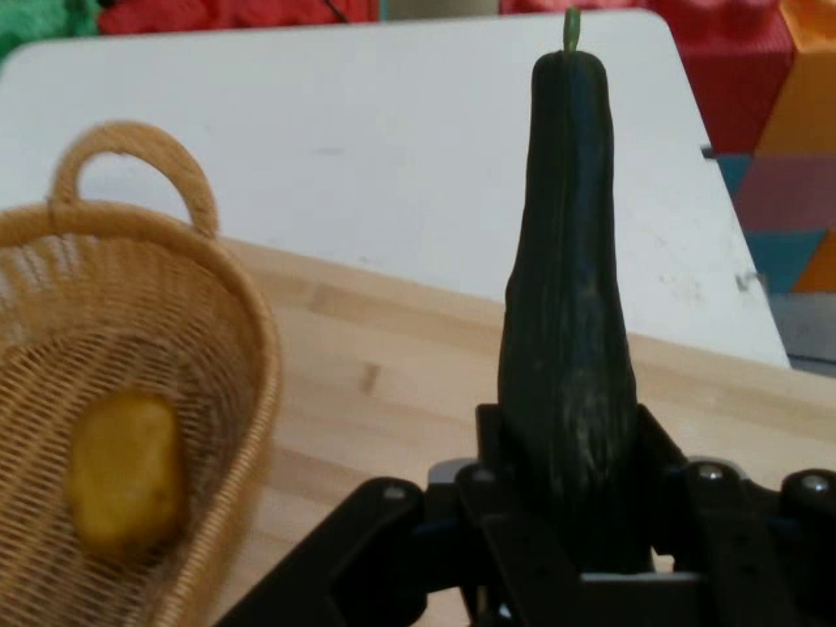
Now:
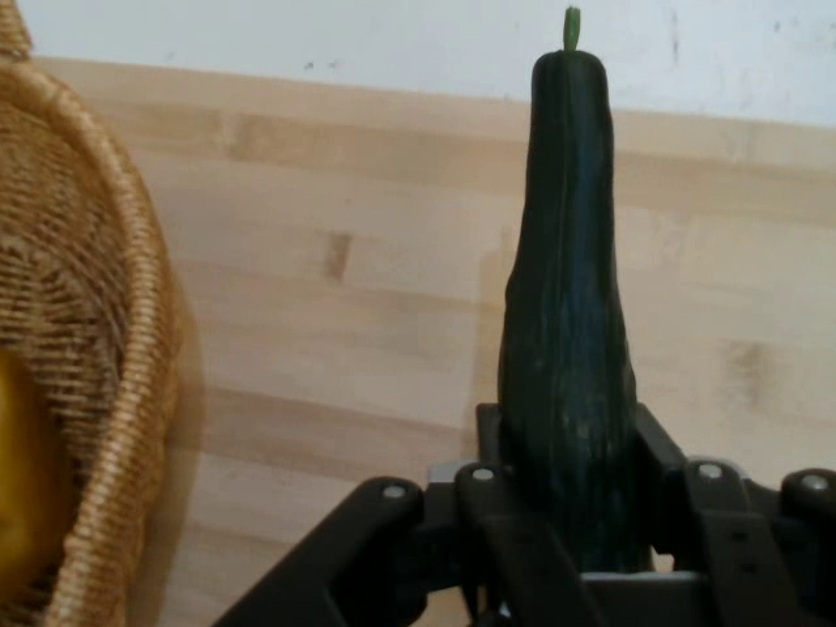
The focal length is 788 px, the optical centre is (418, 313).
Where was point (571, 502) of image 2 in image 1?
moved
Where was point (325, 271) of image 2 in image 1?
[361, 386]
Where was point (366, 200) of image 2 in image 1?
[392, 346]
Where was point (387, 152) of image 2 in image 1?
[409, 318]
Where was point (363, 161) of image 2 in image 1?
[393, 322]
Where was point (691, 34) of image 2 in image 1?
hidden
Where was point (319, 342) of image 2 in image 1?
[351, 430]
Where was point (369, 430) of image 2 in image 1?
hidden
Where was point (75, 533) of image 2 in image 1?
[221, 495]
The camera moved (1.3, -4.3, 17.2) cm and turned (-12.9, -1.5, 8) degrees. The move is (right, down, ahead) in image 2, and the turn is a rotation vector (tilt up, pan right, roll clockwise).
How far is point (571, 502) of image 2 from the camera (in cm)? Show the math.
Same point in image 1: it moved, so can't triangulate
Depth by eye ≈ 15.4 cm
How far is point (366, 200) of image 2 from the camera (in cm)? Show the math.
Same point in image 1: (392, 346)
Lens distortion: small
Corrected for the turn = (392, 346) rotated by (12.9, 1.5, -8) degrees = (405, 169)
Parallax in x = 405 - 366 = 39 px
Pixels from centre = 405 - 418 = -13 px
Depth = (focal length × move right - pixels from centre × move ahead) / parallax = (788 × 1.3 - (-13) × 17.2) / 39 = (1024.4 - (-223.6)) / 39 = 1248 / 39 = 32.0 cm
